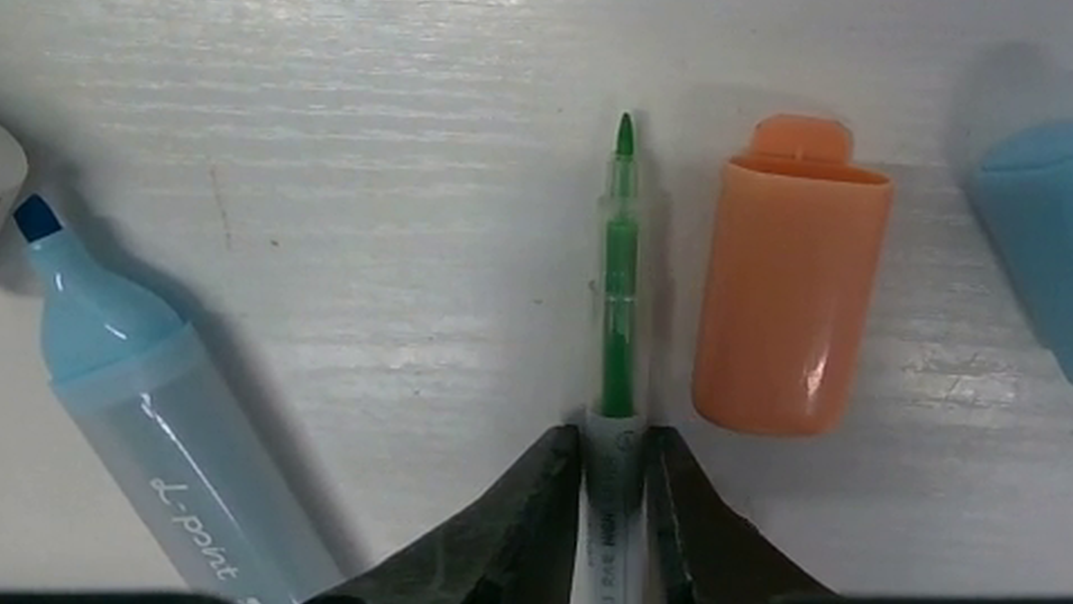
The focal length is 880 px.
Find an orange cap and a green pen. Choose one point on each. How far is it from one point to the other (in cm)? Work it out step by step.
Orange cap: at (800, 221), depth ≈ 11.7 cm
Green pen: at (616, 412), depth ≈ 14.0 cm
Gap in the image plane ≈ 3.7 cm
Depth gap = 14.0 - 11.7 = 2.3 cm
Straight-line distance = √(gap in the image plane² + depth gap²) = √(3.7² + 2.3²) = 4.4 cm
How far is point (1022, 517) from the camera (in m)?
0.154
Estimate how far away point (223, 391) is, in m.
0.139
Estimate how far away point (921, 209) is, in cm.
13.3
